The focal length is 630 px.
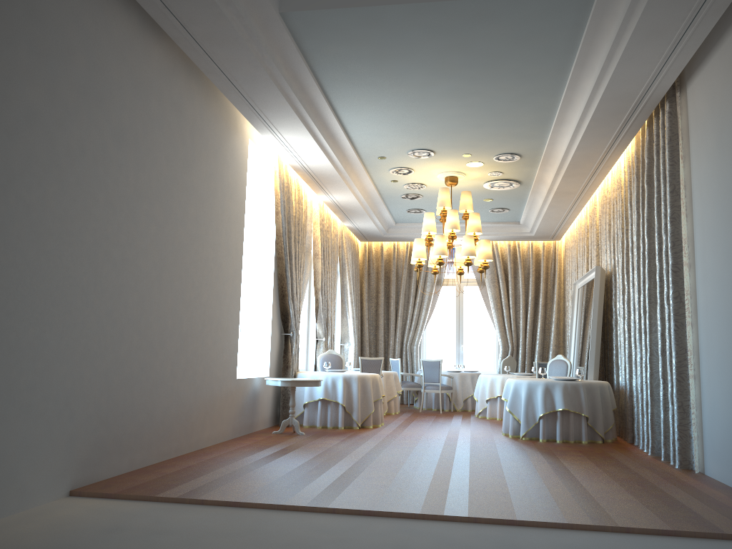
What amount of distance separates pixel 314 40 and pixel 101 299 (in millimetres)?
3361

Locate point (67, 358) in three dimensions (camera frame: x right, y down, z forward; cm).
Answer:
(-229, 64, 486)

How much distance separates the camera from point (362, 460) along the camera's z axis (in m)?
6.76

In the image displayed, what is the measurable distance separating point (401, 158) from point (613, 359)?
4.61m

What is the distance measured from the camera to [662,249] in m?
7.52

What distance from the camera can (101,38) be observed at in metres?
5.29

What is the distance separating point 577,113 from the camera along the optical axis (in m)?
7.98

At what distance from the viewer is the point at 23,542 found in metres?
3.67

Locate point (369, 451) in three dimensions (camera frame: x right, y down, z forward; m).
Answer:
(0.05, 2.07, 7.40)

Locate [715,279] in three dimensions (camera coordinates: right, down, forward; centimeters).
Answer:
(338, 4, 613)

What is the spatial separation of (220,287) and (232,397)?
1493 mm

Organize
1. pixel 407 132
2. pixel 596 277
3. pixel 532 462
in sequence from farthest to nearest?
pixel 596 277 > pixel 407 132 > pixel 532 462

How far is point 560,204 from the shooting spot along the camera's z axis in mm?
11952

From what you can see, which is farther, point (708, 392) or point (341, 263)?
point (341, 263)

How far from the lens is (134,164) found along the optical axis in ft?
19.1

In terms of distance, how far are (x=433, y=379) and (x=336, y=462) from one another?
691 cm

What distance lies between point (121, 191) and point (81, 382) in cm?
170

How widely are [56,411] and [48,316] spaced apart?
722 mm

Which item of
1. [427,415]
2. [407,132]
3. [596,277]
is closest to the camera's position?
[407,132]

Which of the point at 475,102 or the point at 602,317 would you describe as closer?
the point at 475,102

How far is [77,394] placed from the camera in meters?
4.99

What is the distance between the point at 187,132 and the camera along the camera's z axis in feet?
22.6

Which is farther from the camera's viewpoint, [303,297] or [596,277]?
[303,297]
